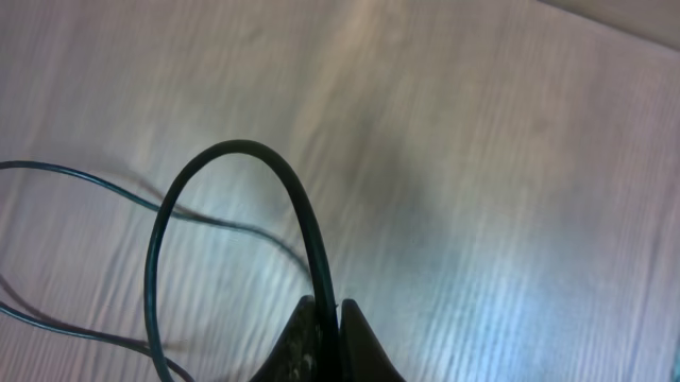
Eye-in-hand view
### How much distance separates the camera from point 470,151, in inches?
12.8 inches.

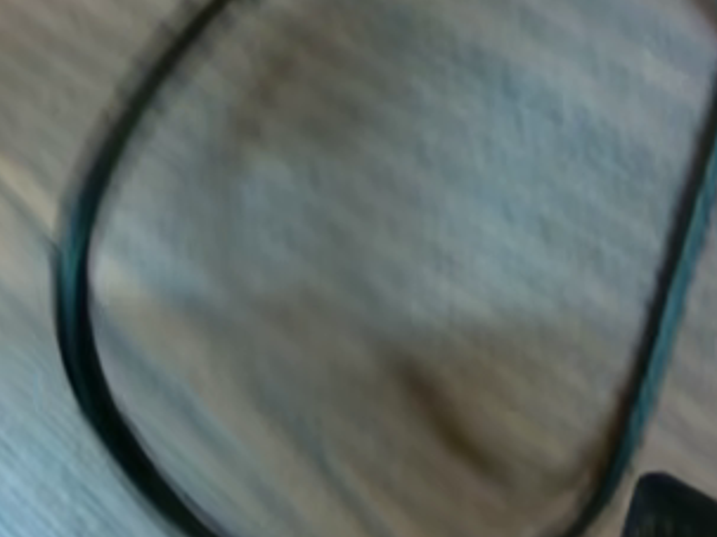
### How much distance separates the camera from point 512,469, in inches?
6.4 inches.

